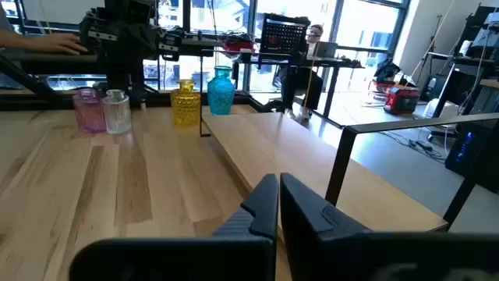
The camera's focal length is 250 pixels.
- If the robot finishes with the pink vase located at <89, 112> and moves on to the yellow vase located at <185, 98>, is its sideways motion in the image to the right or left?
= right
- Is the pink vase located at <89, 112> closer to the image's right edge than to its left edge?
= no
